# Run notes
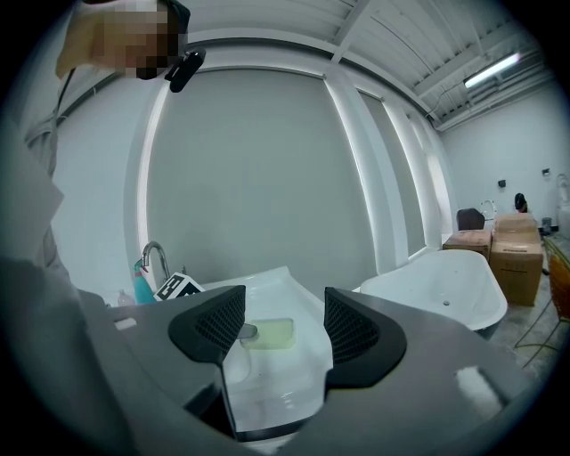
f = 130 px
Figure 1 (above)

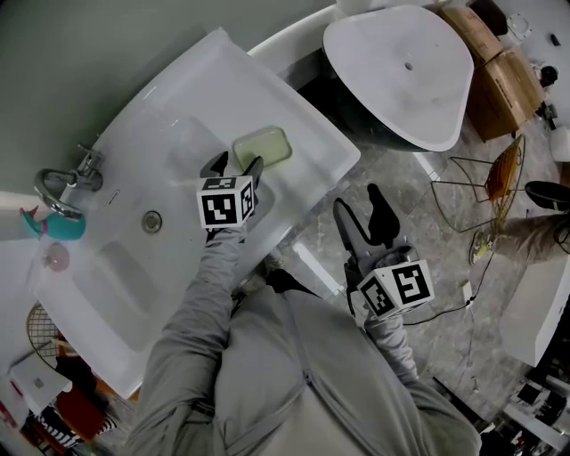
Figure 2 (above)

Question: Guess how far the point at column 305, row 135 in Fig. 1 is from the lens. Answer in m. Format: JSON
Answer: {"result_m": 0.863}

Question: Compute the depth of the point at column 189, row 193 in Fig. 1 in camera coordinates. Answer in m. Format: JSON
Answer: {"result_m": 0.633}

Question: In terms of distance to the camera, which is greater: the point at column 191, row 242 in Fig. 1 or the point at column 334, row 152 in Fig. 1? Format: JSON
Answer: {"result": "point at column 334, row 152 in Fig. 1"}

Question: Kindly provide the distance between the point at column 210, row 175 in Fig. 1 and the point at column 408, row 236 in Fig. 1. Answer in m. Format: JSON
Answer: {"result_m": 1.704}

